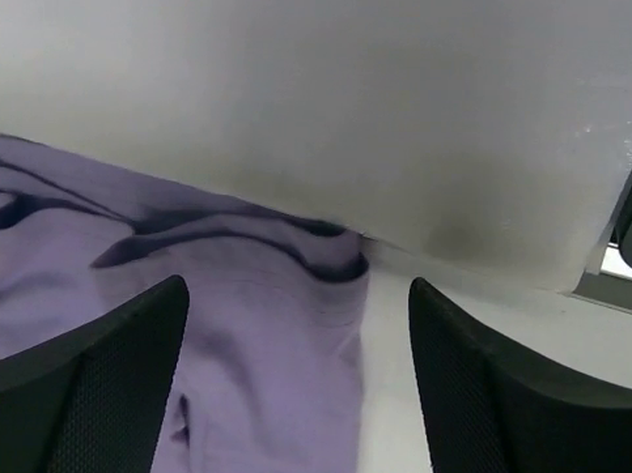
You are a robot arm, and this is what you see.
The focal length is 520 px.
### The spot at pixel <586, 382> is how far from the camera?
0.078 metres

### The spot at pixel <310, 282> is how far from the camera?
0.188 metres

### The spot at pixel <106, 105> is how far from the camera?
0.171 metres

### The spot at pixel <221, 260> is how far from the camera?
0.198 metres

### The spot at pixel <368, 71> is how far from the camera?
0.134 metres

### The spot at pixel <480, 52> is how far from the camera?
0.122 metres

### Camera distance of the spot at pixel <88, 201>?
0.207 metres

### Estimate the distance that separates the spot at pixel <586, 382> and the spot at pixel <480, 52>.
0.079 metres

